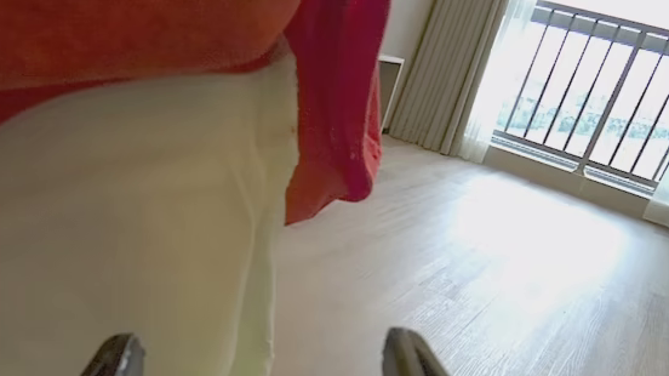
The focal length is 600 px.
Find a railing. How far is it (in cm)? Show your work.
Location: (600, 110)
Opposite edges: (583, 170), (632, 22)
Span in pixels = sqrt((632 - 583)^2 + (170 - 22)^2) = 156 px
Physical span ≈ 82.9 cm
Depth = focal length * physical span / span in pixels = 600 * 82.9 / 156 = 318.8 cm
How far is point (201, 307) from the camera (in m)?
0.147
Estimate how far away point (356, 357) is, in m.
1.224
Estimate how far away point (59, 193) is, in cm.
13.1
